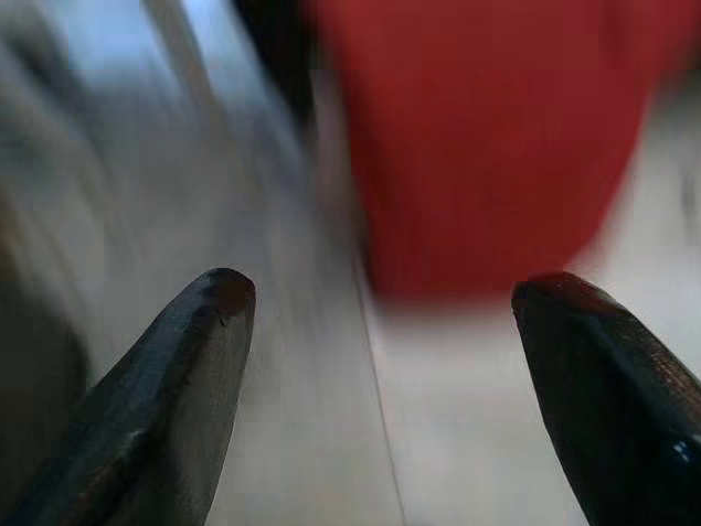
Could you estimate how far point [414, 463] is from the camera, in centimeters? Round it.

Approximately 67 cm.

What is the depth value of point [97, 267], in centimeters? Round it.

About 83 cm from the camera.

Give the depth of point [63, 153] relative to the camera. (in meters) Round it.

About 0.86 m.

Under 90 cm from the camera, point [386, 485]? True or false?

true

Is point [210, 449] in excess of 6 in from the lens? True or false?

false

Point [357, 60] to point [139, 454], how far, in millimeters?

Around 426 mm.

